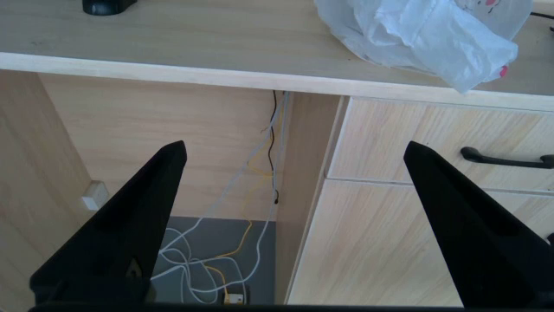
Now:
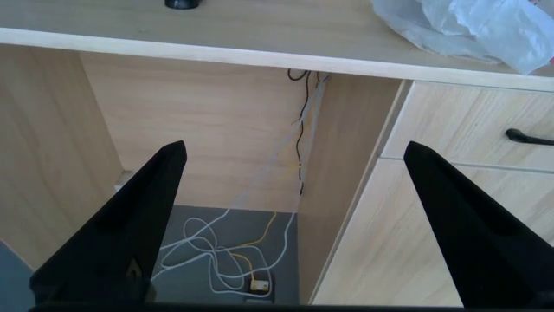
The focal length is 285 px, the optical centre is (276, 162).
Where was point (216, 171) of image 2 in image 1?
[189, 180]
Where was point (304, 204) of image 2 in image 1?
[280, 213]
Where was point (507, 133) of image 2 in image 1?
[462, 151]
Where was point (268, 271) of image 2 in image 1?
[243, 284]
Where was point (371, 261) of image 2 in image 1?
[336, 281]
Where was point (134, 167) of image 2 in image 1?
[103, 177]
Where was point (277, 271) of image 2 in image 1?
[252, 284]
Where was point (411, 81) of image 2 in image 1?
[348, 98]
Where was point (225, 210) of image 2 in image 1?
[198, 219]
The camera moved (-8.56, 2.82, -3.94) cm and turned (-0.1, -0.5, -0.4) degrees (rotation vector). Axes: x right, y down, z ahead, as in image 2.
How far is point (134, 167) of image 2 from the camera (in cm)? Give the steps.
Same point in image 1: (103, 177)
Lens distortion: small
With the camera's turn undone = (103, 177) rotated by (0.1, 0.5, 0.4) degrees = (106, 175)
Disparity in x = 106 − 134 = -28 px
Pixels from centre = 106 − 276 = -170 px
Depth = (focal length × move right − pixels from centre × move ahead) ÷ disparity = (285 × (-8.56) − (-170) × (-3.94)) ÷ (-28) = (-2439.6 − 669.8) ÷ (-28) = -3109.4 ÷ (-28) = 111.0 cm
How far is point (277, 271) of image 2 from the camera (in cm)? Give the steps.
Same point in image 1: (252, 284)
Lens distortion: small
With the camera's turn undone = (252, 284) rotated by (0.1, 0.5, 0.4) degrees = (254, 283)
Disparity in x = 254 − 277 = -23 px
Pixels from centre = 254 − 276 = -22 px
Depth = (focal length × move right − pixels from centre × move ahead) ÷ disparity = (285 × (-8.56) − (-22) × (-3.94)) ÷ (-23) = (-2439.6 − 86.68) ÷ (-23) = -2526.28 ÷ (-23) = 109.8 cm
